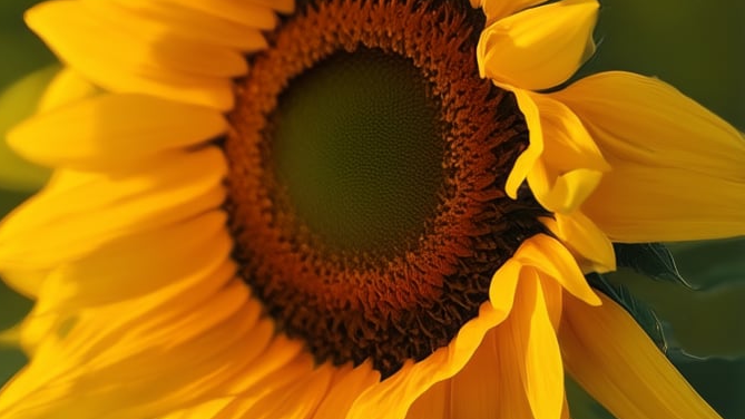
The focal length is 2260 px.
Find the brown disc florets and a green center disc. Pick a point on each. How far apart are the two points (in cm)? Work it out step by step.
Brown disc florets: pixel (374, 172), depth ≈ 58.3 cm
Green center disc: pixel (361, 150), depth ≈ 58.5 cm
Gap in the image plane ≈ 0.7 cm
Depth gap = 58.5 - 58.3 = 0.2 cm
Distance = sqrt(gap in the image plane^2 + depth gap^2) = sqrt(0.7^2 + 0.2^2) = 0.7 cm
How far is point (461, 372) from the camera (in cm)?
55.1
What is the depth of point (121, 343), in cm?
59.5
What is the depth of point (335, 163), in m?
0.59
